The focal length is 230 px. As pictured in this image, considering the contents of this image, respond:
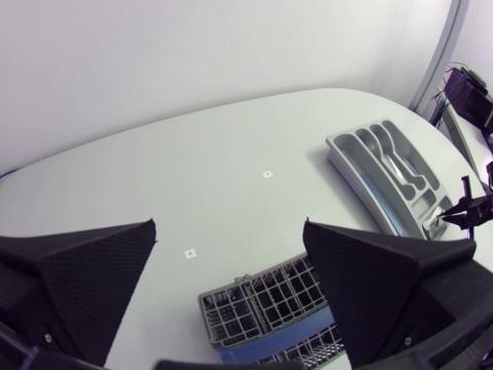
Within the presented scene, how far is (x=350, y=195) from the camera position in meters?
0.493

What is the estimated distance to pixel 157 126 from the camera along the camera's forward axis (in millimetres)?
570

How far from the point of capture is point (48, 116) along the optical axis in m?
0.404

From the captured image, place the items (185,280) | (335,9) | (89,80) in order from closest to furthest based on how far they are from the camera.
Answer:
(185,280) → (89,80) → (335,9)

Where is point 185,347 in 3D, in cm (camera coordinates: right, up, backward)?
(-9.0, -26.3, -29.7)

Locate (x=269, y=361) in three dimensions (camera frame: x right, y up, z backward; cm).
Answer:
(3.0, -19.7, -20.5)

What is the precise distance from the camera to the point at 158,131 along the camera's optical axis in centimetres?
56.0

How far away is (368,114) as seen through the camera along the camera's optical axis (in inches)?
27.07

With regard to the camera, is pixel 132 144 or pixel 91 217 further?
pixel 132 144

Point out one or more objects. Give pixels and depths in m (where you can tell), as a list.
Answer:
- basket (268, 307)
- organizer (393, 169): 0.520 m

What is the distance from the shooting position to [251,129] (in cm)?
58.8

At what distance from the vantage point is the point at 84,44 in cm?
33.0

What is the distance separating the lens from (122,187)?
0.456 m

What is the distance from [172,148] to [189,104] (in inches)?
6.09

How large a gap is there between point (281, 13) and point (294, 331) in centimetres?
64.3

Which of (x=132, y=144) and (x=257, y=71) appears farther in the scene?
(x=257, y=71)

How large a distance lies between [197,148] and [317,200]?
29.9 centimetres

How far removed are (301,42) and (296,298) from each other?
0.649 meters
